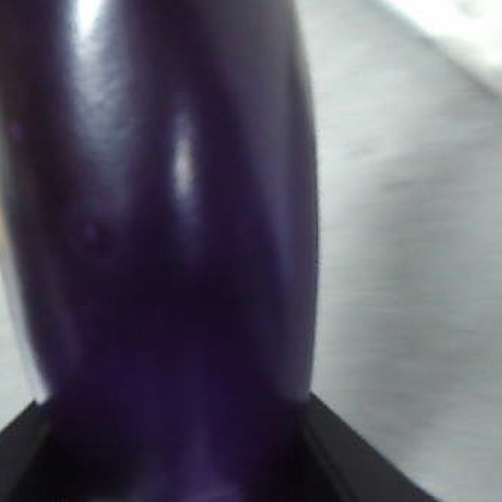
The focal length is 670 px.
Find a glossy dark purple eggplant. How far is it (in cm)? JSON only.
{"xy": [144, 187], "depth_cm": 7.1}
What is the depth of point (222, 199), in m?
0.07
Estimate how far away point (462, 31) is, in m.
0.30
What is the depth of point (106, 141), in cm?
7.0
